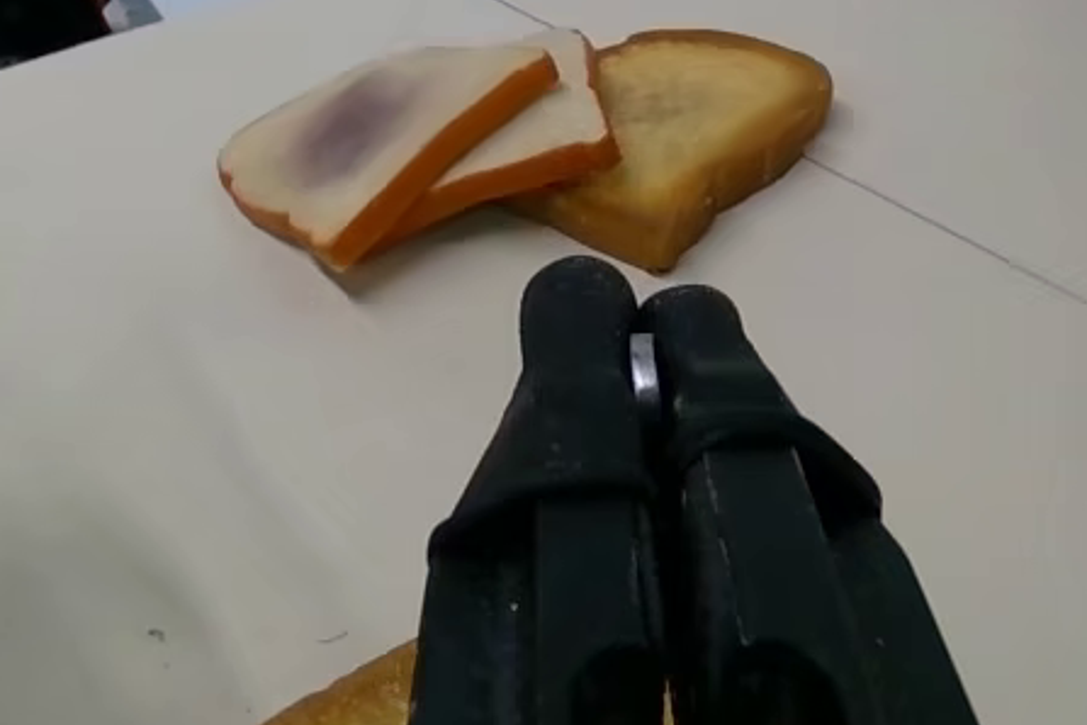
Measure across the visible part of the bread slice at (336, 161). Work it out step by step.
Actual size ≈ 10.2 cm
Edge pixels: (263, 227), (463, 49)
Size in the image = √((463 − 263)² + (227 − 49)²) = 268 px
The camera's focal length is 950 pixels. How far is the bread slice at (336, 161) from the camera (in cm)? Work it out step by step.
Distance from the camera = focal length × actual size ÷ size in the image = 950 × 10.2 ÷ 268 = 36.2 cm
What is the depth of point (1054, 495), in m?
0.223
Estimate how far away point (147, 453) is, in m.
0.272
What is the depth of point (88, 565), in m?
0.241
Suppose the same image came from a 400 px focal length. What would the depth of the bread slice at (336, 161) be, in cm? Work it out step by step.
Distance from the camera = focal length × actual size ÷ size in the image = 400 × 10.2 ÷ 268 = 15.2 cm
